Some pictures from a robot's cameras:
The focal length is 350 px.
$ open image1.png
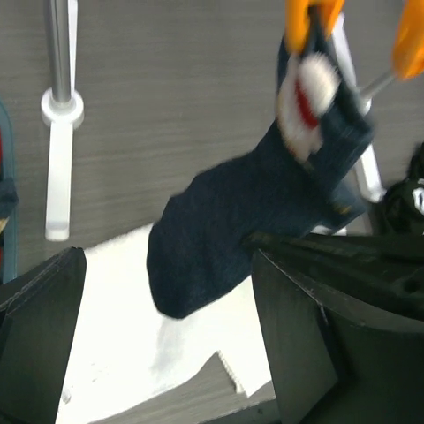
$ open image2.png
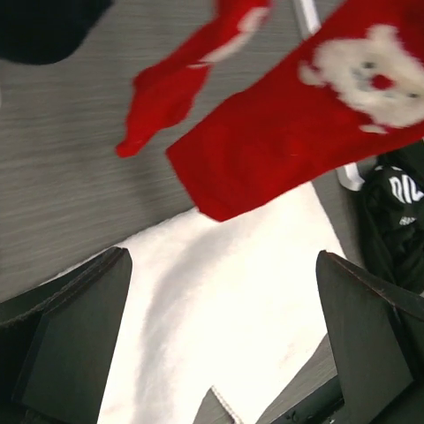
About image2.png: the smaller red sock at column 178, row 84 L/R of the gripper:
left
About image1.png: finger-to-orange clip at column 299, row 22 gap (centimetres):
11.6
